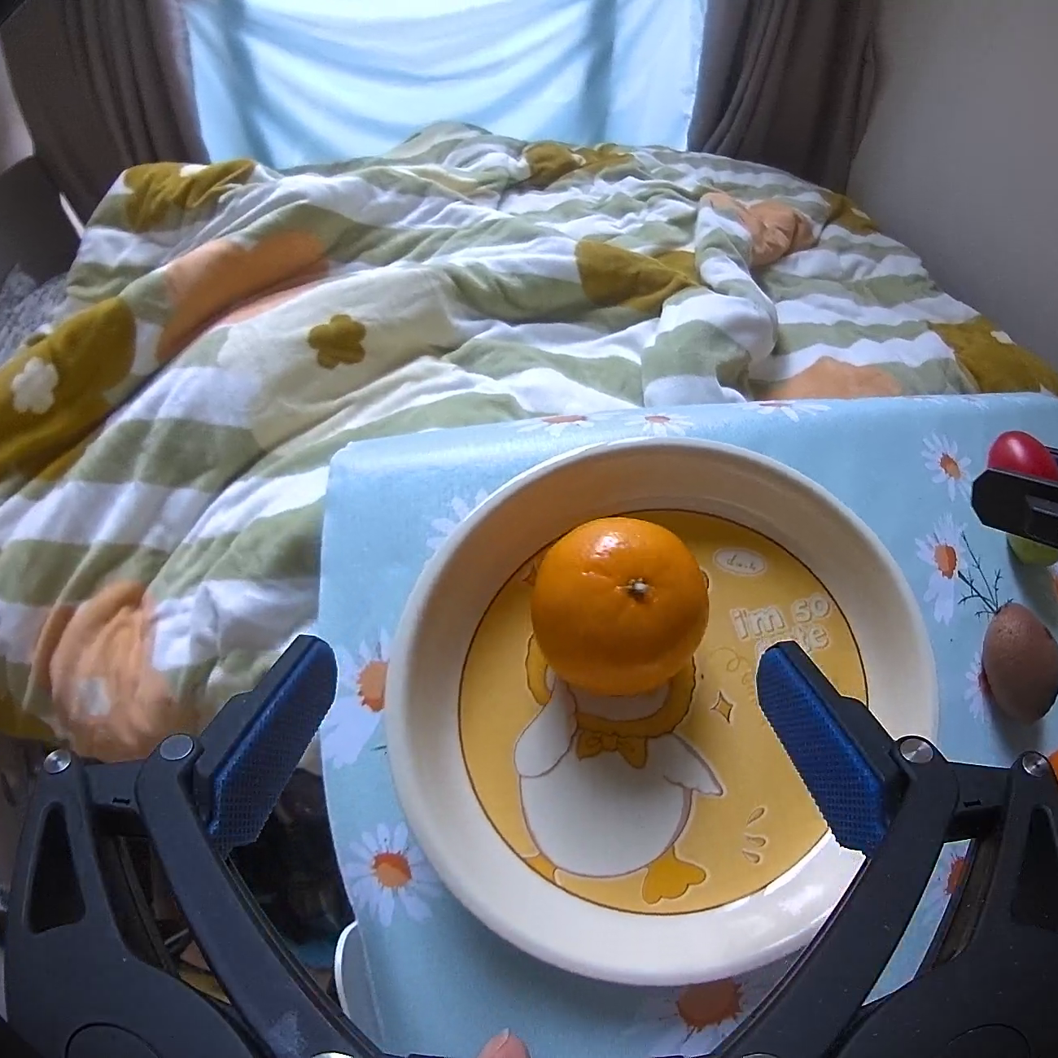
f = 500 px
To grasp the orange, the gripper must open about 6 cm.
The image puts the orange at a depth of 14 cm.
Along the camera's viewing axis, the cream bowl is 16 cm out.
